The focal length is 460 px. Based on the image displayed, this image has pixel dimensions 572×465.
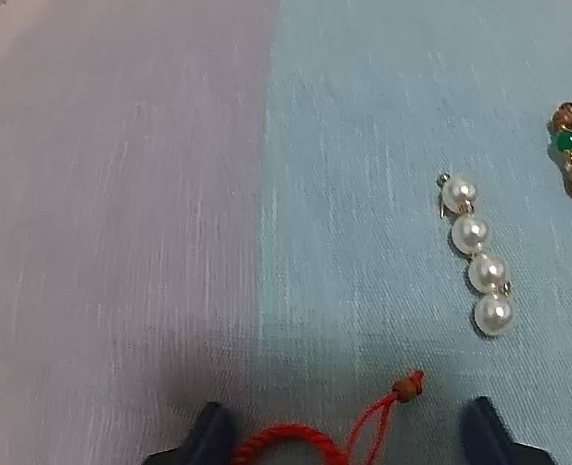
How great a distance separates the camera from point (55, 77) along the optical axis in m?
0.18

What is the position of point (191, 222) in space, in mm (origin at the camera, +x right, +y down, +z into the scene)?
(-29, -4, 139)

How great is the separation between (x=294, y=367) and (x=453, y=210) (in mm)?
64

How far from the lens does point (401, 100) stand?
0.15 metres

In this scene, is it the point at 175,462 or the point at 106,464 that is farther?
the point at 106,464

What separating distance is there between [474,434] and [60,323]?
0.404ft

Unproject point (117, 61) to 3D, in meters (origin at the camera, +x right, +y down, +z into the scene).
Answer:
(-0.073, -0.075, 0.179)

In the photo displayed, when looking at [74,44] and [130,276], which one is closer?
[130,276]

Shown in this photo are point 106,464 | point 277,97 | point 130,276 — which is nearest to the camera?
point 106,464

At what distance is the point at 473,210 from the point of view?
0.422 feet

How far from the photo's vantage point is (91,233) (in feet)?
0.47

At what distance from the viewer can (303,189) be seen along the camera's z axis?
13.9 cm

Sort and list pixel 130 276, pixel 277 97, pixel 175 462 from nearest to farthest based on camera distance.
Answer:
pixel 175 462
pixel 130 276
pixel 277 97

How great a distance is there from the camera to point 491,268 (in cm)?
11.8

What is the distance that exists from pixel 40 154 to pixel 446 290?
0.510ft

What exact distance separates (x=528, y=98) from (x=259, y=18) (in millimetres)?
112

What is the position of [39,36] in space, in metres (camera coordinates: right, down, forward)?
(-0.133, -0.108, 0.203)

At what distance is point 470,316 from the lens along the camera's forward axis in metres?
0.12

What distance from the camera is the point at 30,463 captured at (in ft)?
0.37

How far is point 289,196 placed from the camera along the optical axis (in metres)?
0.14

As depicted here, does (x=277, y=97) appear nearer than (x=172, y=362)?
No

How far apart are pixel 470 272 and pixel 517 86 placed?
8.1 cm
